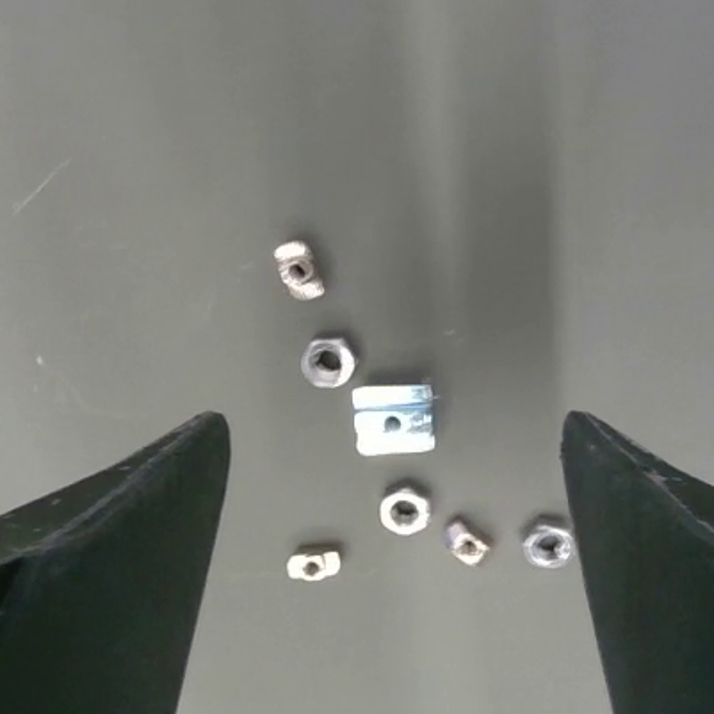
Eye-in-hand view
The distance separating the small silver nut @ (330,358) from the fingertips is 4.6 centimeters.
